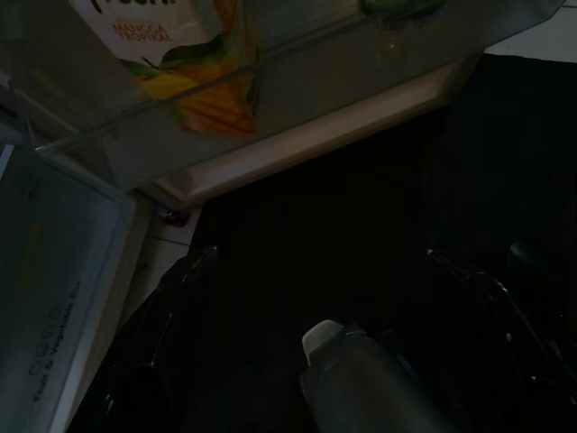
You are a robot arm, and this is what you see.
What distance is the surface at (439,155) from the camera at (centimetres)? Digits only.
38.4

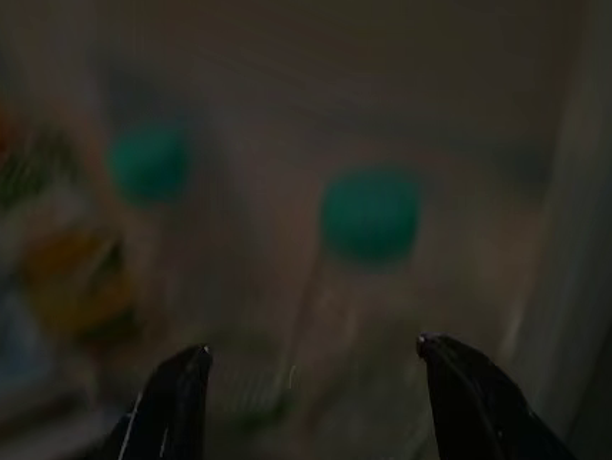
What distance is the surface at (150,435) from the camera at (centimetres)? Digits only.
7.8

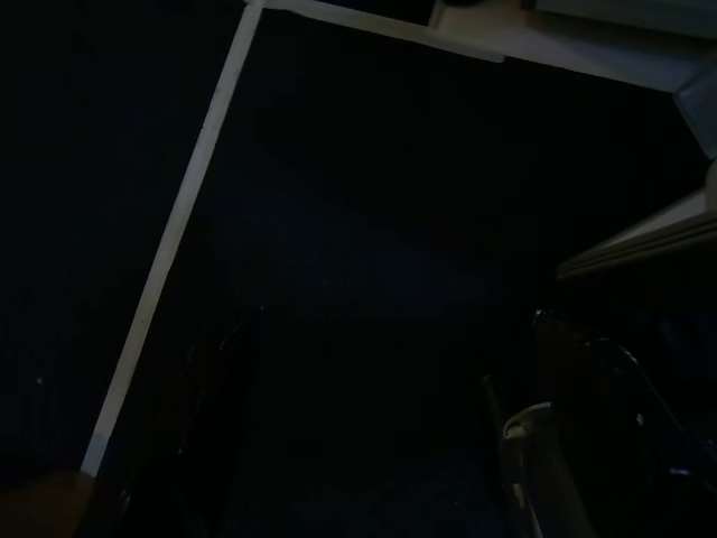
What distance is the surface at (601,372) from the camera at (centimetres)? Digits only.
7.9

